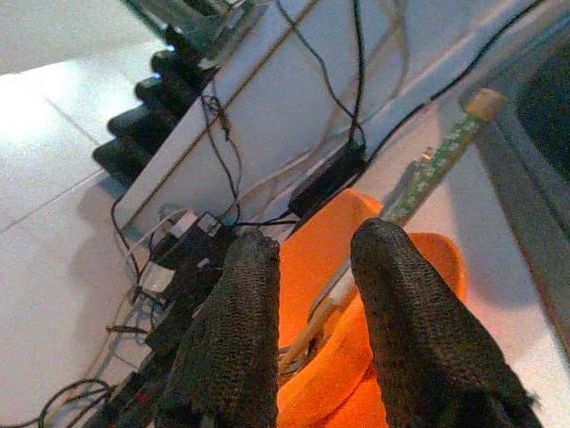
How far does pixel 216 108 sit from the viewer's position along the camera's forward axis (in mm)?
520

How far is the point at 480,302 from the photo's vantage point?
18.9 cm

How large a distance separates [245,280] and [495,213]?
8.23 inches

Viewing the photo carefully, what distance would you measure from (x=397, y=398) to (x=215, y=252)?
1.784ft

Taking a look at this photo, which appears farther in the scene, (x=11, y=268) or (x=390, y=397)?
(x=11, y=268)

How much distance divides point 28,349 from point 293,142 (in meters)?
0.49

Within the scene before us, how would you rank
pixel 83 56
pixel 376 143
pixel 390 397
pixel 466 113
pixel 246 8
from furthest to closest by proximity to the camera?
pixel 83 56 > pixel 376 143 > pixel 246 8 > pixel 466 113 > pixel 390 397

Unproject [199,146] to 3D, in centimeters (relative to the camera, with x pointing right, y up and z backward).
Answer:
(-13.7, 10.8, -60.8)

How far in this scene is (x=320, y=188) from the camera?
523 millimetres

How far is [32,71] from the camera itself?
830 mm

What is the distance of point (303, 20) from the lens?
466 mm

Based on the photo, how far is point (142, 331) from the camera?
641mm

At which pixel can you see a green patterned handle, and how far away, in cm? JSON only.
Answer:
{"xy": [446, 151], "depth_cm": 14.0}

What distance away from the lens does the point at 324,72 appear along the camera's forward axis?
49.1 centimetres

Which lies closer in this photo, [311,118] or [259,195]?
[311,118]

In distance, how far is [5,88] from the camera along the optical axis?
76.8cm

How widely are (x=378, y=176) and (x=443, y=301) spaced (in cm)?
38.5

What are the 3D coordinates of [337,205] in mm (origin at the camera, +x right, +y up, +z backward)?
(39, 6, -278)
